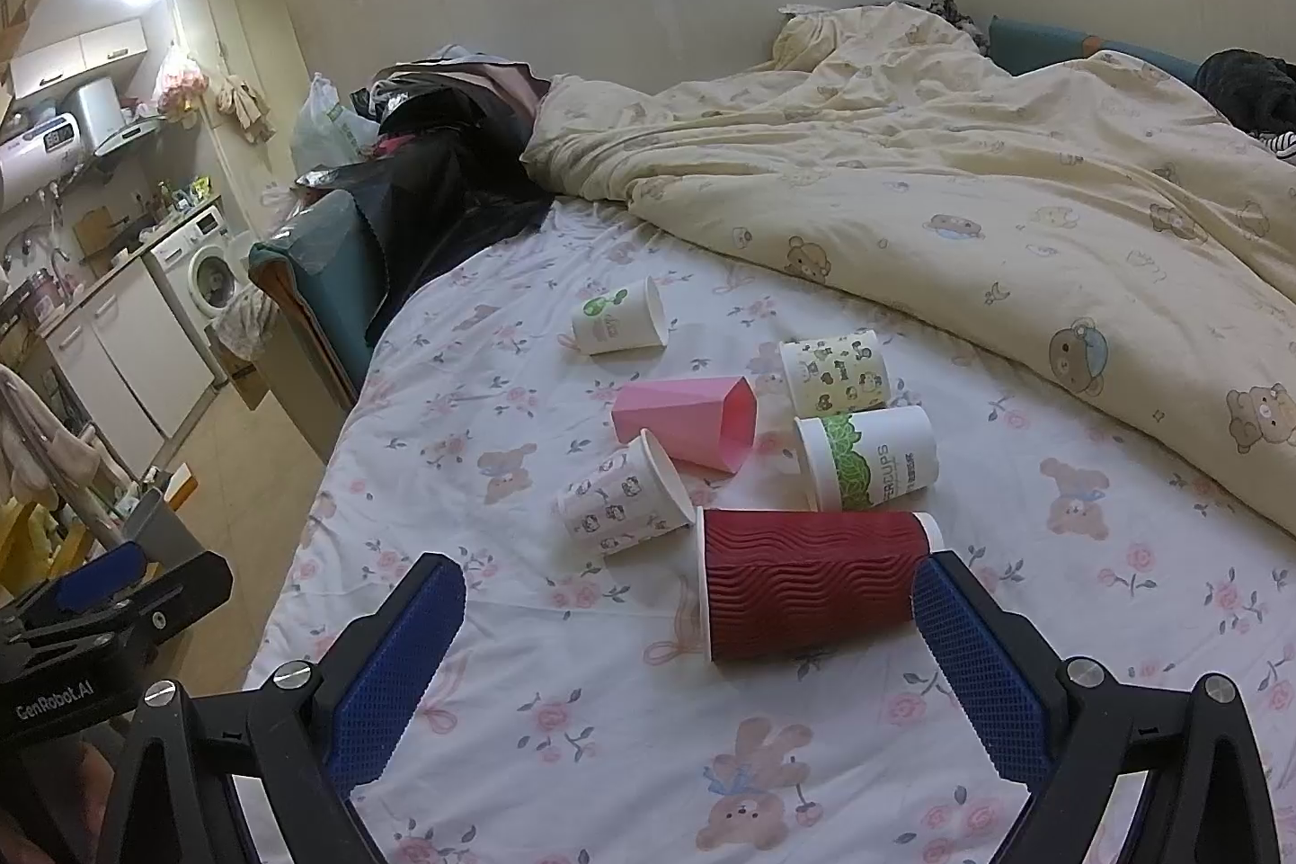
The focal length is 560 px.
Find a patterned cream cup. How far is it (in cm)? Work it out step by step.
Position in the image: (837, 366)
Edge pixels: (787, 383), (885, 369)
Apparent span = √((885 - 787)² + (383 - 369)²) = 99 px
Physical span ≈ 7.0 cm
Distance = focal length · physical span / apparent span = 560 · 7.0 / 99 = 39.6 cm
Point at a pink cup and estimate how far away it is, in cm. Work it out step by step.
Position in the image: (688, 424)
Edge pixels: (614, 425), (755, 425)
Apparent span = 755 - 614 = 141 px
Physical span ≈ 10.5 cm
Distance = focal length · physical span / apparent span = 560 · 10.5 / 141 = 41.7 cm
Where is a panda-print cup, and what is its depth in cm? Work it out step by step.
Position in the image: (621, 510)
Edge pixels: (601, 465), (643, 541)
Apparent span = √((643 - 601)² + (541 - 465)²) = 87 px
Physical span ≈ 5.4 cm
Distance = focal length · physical span / apparent span = 560 · 5.4 / 87 = 34.8 cm
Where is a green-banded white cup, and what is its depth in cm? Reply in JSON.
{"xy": [868, 469], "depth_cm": 30.9}
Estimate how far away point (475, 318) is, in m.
0.64
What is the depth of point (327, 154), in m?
0.95
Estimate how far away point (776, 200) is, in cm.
57.2
